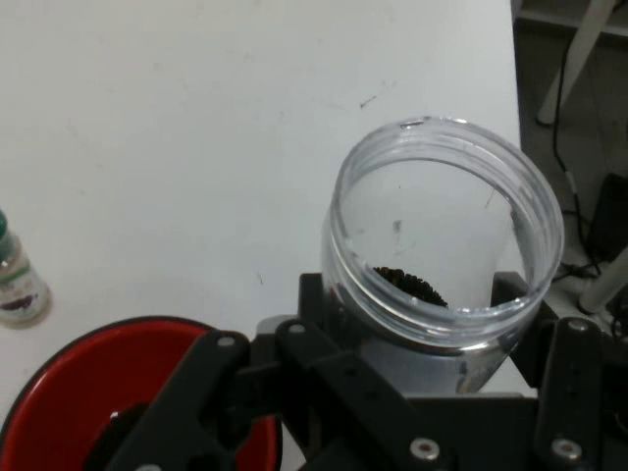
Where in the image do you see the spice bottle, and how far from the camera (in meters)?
(17, 284), 0.382 meters

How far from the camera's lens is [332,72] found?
574 millimetres

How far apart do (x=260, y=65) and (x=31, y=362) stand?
33.2cm

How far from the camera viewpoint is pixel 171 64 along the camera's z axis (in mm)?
568

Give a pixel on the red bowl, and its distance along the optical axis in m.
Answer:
(68, 382), 0.356 m

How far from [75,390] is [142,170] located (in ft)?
0.665

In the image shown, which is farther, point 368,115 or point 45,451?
point 368,115

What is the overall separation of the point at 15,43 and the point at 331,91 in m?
0.305

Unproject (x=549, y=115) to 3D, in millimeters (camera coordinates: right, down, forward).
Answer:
(500, -254, 1273)

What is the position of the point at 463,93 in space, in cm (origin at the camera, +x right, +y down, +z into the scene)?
(14.1, -13.4, 56.7)

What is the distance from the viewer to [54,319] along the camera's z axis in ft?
1.400

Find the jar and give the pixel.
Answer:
(447,255)

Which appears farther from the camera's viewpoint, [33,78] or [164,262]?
[33,78]

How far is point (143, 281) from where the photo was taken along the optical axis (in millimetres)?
446

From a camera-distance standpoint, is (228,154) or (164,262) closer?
(164,262)

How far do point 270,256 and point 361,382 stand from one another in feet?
1.156

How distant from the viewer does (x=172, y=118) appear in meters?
0.532

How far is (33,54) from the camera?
1.853 feet

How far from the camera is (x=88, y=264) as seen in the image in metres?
0.451

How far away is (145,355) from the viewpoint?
0.377 m
